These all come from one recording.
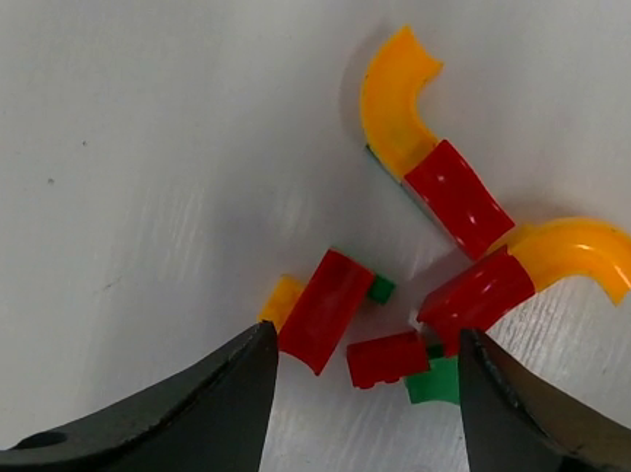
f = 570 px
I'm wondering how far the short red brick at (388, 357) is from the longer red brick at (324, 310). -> About 2.6 cm apart.
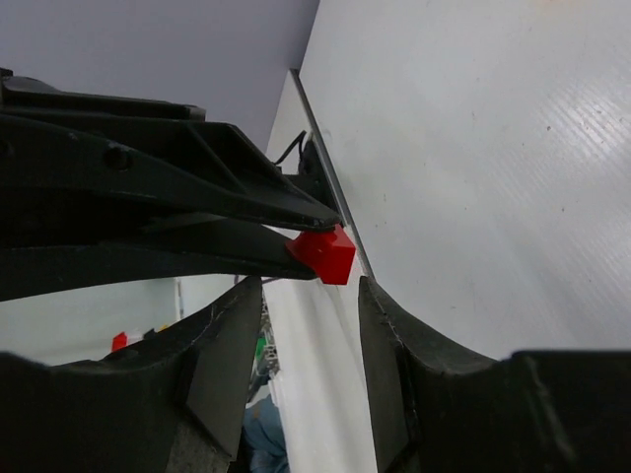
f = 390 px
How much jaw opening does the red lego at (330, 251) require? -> I'd estimate 2.2 cm.
